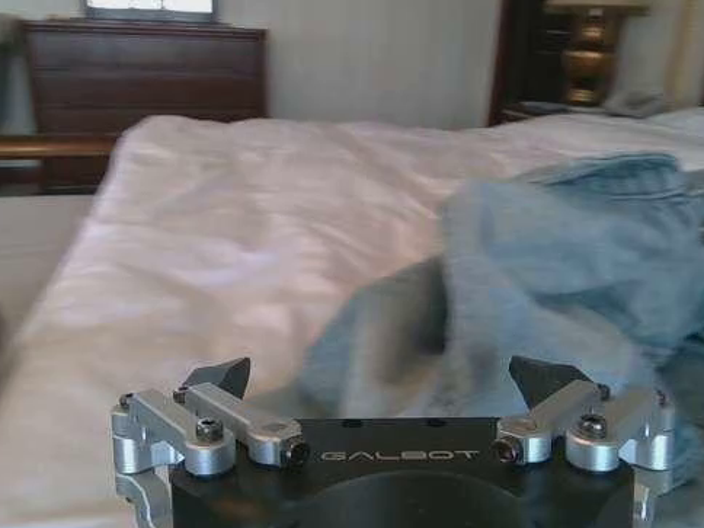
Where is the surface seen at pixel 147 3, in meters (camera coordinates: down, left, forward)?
(-1.426, 1.119, 3.058)

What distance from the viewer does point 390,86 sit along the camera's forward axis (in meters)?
3.64

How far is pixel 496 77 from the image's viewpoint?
3702mm

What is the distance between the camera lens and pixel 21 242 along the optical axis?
110.9 centimetres

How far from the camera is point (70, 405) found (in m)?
0.35

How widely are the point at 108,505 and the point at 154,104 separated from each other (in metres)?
2.85

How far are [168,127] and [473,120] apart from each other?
289.3cm

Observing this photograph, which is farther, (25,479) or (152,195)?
(152,195)

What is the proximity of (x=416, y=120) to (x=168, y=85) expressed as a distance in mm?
1652

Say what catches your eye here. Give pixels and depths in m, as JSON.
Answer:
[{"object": "denim", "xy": [582, 274], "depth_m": 0.291}]

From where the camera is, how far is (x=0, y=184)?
297.2 cm

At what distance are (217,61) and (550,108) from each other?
1.63 meters

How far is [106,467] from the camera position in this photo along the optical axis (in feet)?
1.00

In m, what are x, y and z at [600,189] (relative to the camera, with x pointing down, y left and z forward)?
(-0.039, -0.130, 0.299)

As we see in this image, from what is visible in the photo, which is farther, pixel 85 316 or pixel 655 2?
pixel 655 2

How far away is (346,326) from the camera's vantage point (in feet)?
1.23

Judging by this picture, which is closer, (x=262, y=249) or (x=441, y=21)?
(x=262, y=249)

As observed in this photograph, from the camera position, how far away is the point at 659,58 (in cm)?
243.9
